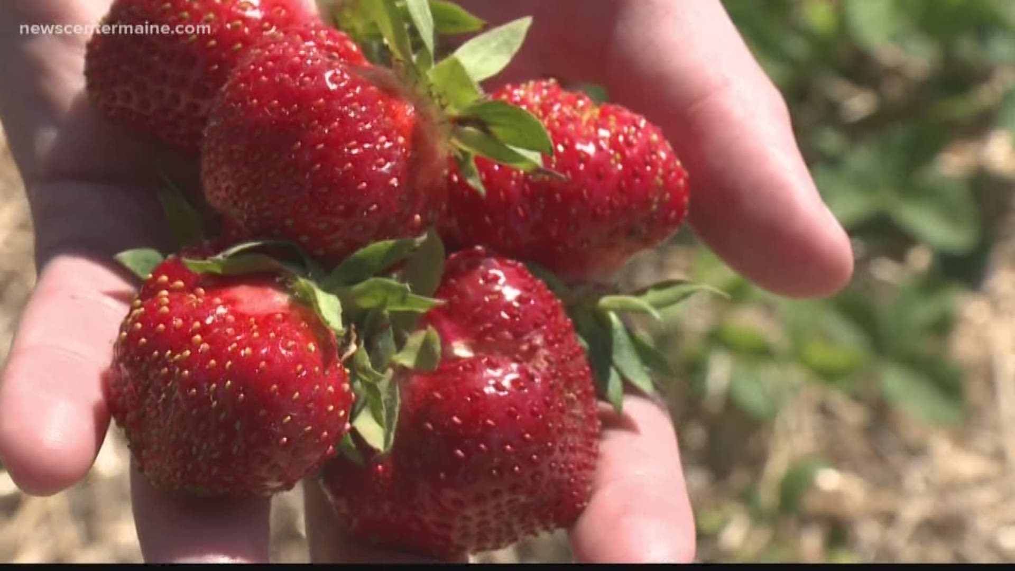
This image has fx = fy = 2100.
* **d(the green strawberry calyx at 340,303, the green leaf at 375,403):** 0.014 meters
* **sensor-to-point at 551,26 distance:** 0.357 meters
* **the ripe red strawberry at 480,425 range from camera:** 0.285 meters
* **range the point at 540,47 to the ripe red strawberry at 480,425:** 0.095 meters
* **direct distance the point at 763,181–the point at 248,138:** 0.083 meters
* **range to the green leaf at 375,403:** 0.284 meters
